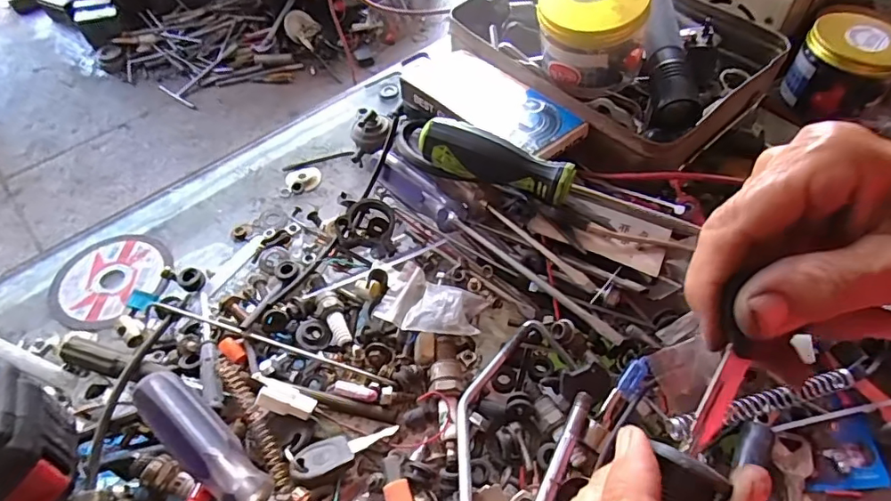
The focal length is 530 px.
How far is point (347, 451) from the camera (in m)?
0.288
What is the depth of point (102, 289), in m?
0.364
